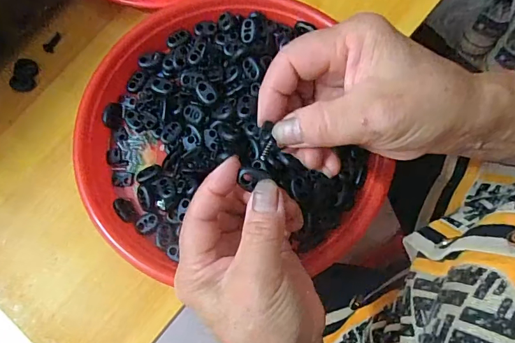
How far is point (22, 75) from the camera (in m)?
0.358
